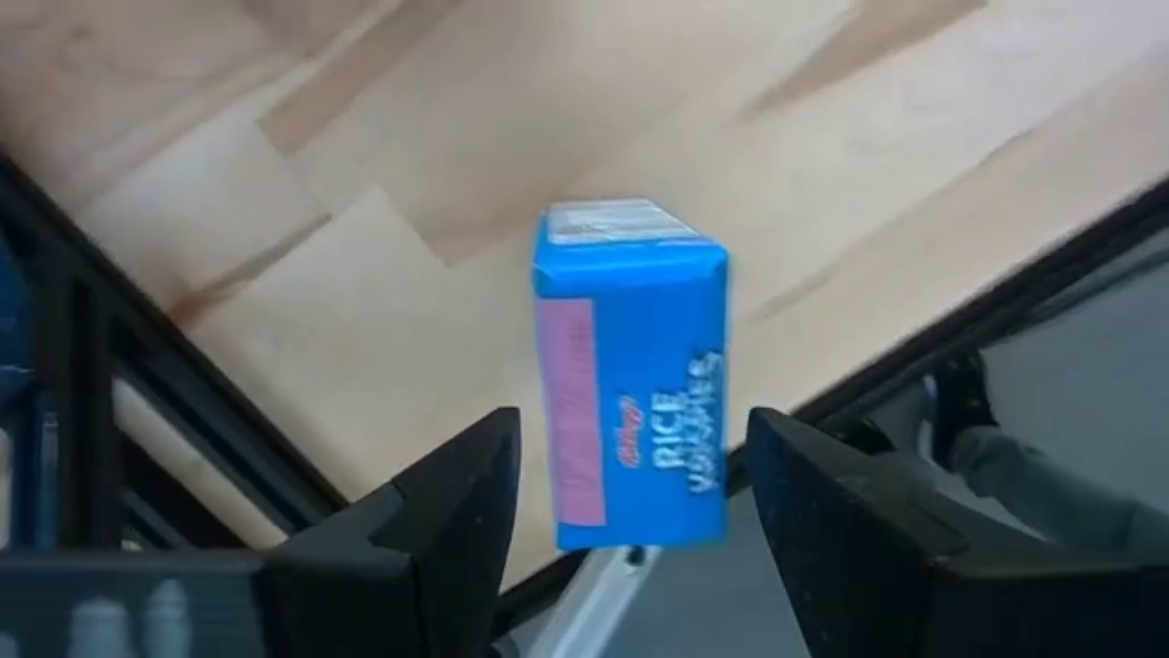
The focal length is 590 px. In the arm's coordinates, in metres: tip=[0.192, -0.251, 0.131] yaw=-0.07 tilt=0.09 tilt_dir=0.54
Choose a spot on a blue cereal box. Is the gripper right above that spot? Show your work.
Blue cereal box: pixel (627, 267)
Spot straight below the gripper: (629, 398)
Gap right in the image ~ -0.001 m
Gap up in the image ~ 0.027 m
Image right, in the arm's axes = (cos(yaw), sin(yaw)) = (cos(-0.07), sin(-0.07)) = (0.998, -0.070)
Image up, in the arm's axes = (-sin(yaw), cos(yaw)) = (0.070, 0.998)
Move = gap right * image right + gap up * image up = -0.001 * (0.998, -0.070) + 0.027 * (0.070, 0.998) = (0.001, 0.027) m
New position = tip + move = (0.192, -0.251) + (0.001, 0.027) = (0.193, -0.224) m
Distance to move = sqrt(0.001**2 + 0.027**2) = 0.027 m
Lined up (within 0.02 m)? 0.027 >= 0.02, so no
